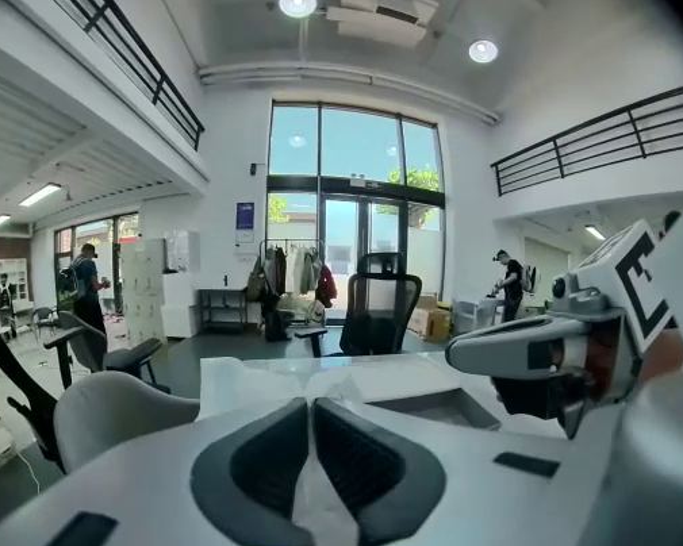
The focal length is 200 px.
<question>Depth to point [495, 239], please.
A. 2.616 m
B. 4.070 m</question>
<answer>B.</answer>
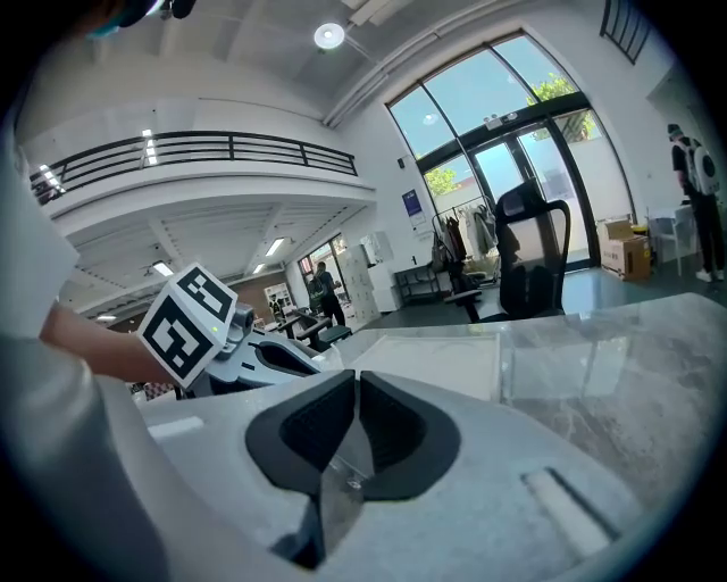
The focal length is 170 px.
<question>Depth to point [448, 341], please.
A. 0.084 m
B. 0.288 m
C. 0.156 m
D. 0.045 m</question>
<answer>B.</answer>
